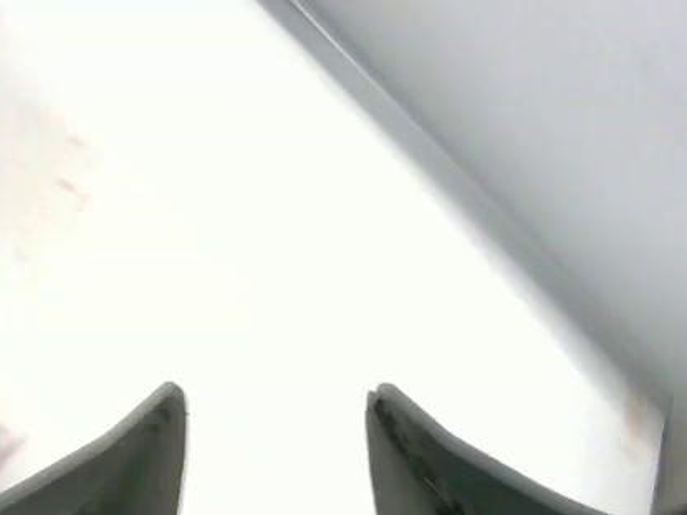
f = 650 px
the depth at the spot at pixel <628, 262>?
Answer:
Approx. 60.0 centimeters.
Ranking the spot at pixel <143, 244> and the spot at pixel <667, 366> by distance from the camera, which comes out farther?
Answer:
The spot at pixel <667, 366>.
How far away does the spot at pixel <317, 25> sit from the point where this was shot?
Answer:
Approx. 50.4 centimeters.
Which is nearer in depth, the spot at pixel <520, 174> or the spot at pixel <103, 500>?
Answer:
The spot at pixel <103, 500>.
